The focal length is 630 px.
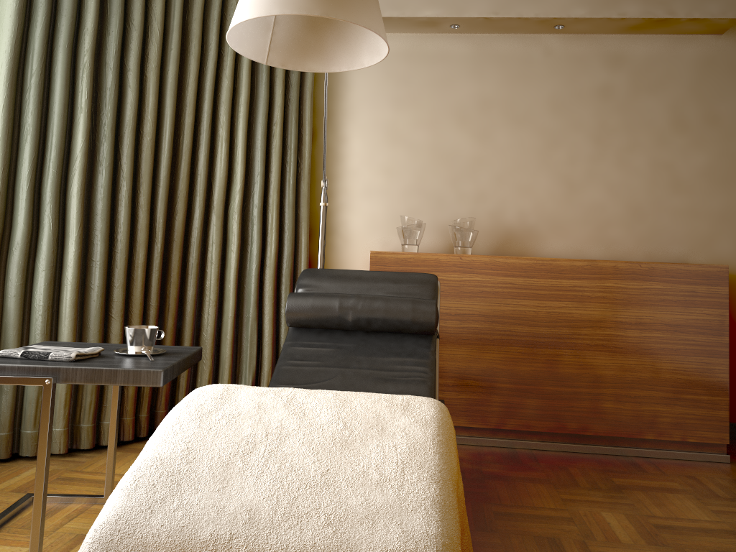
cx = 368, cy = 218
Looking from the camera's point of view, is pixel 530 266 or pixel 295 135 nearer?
pixel 530 266

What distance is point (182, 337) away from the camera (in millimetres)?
3013

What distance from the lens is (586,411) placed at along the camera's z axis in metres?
2.95

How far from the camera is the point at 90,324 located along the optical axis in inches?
104

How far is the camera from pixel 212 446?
1.22 metres

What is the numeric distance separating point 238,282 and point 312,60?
153 centimetres

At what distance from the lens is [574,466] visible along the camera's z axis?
8.93 ft

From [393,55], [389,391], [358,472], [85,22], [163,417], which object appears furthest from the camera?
[393,55]

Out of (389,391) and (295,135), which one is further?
(295,135)

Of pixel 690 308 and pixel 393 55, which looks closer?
pixel 690 308

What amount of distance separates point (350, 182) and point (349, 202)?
4.5 inches

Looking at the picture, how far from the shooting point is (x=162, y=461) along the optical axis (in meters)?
1.18

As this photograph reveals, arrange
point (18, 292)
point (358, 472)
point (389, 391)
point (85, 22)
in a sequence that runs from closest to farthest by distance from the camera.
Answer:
point (358, 472)
point (389, 391)
point (18, 292)
point (85, 22)

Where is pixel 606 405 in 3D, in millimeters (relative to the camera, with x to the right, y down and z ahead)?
(1105, 863, 2943)

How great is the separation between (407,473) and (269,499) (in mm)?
249

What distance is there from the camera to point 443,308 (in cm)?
305

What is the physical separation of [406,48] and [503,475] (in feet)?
7.56

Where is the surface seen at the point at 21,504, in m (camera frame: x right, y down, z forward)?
(-1.09, 0.90, 2.00)

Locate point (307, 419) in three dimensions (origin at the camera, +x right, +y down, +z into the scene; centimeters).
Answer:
(-13, 41, 131)

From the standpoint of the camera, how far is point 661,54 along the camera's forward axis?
11.5ft

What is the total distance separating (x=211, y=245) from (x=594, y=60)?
230 cm

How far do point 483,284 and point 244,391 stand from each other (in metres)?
1.80

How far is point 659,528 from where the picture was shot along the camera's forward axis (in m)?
2.07
